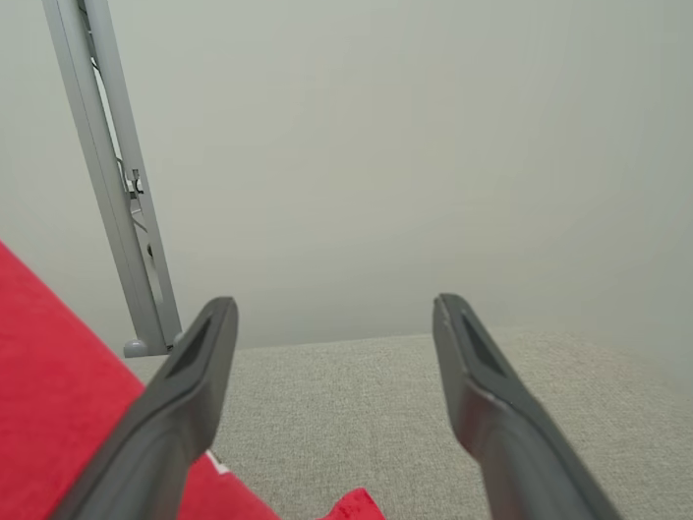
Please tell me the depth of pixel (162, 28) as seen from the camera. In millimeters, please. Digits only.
594
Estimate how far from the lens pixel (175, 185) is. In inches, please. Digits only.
26
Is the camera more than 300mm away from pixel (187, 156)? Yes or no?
yes
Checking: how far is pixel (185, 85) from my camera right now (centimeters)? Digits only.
62
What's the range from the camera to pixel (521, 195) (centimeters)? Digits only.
67
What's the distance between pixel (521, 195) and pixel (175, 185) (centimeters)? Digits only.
47
